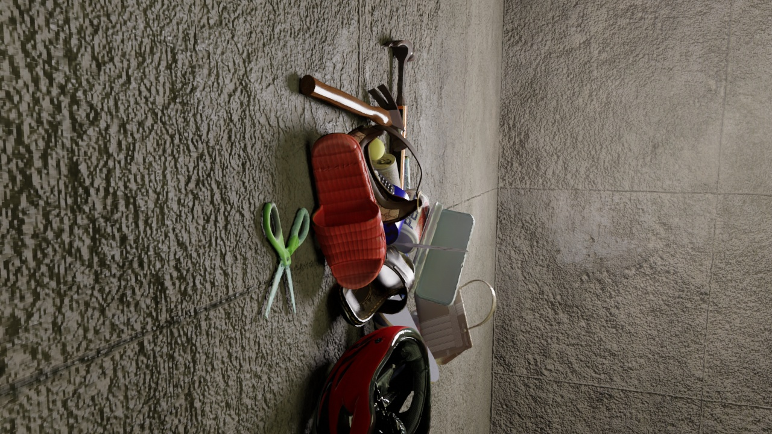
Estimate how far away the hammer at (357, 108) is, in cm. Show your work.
Edge pixels: (300, 78), (403, 123)
Real size across the line of sight ≈ 18.4 cm
Size in pixels = √((403 − 300)² + (123 − 78)²) = 112 px
Focal length ≈ 550 px
Depth = focal length × real size / size in pixels = 550 × 18.4 / 112 = 90.4 cm
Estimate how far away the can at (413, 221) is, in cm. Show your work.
Edge pixels: (426, 195), (401, 252)
Real size across the line of sight ≈ 12.8 cm
Size in pixels = √((426 − 401)² + (252 − 195)²) = 62 px
Depth = focal length × real size / size in pixels = 550 × 12.8 / 62 = 113.5 cm
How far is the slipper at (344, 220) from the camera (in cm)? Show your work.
Edge pixels: (322, 135), (366, 286)
Real size across the line of sight ≈ 23.0 cm
Size in pixels = √((366 − 322)² + (286 − 135)²) = 157 px
Depth = focal length × real size / size in pixels = 550 × 23.0 / 157 = 80.6 cm
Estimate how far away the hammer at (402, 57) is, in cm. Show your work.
Edge pixels: (393, 40), (407, 172)
Real size across the line of sight ≈ 27.4 cm
Size in pixels = √((407 − 393)² + (172 − 40)²) = 133 px
Depth = focal length × real size / size in pixels = 550 × 27.4 / 133 = 113.3 cm
